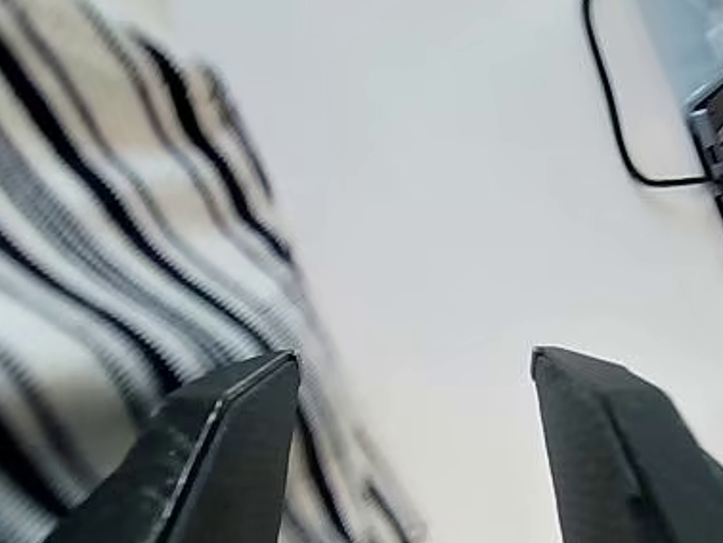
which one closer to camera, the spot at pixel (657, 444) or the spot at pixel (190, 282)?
Of the spot at pixel (657, 444) and the spot at pixel (190, 282), the one in front from the camera's view is the spot at pixel (657, 444).

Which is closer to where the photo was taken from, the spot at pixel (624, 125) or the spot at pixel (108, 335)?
Depth-wise, of the spot at pixel (624, 125) and the spot at pixel (108, 335), the nearer is the spot at pixel (108, 335).

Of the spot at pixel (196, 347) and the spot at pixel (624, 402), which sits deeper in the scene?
Between the spot at pixel (196, 347) and the spot at pixel (624, 402), the object deeper in the scene is the spot at pixel (196, 347).

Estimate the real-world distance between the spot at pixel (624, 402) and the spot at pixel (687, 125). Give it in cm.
The estimated distance from the spot at pixel (687, 125) to the spot at pixel (624, 402) is 44.8cm.

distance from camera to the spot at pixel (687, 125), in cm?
The spot at pixel (687, 125) has a depth from the camera of 43.6cm.

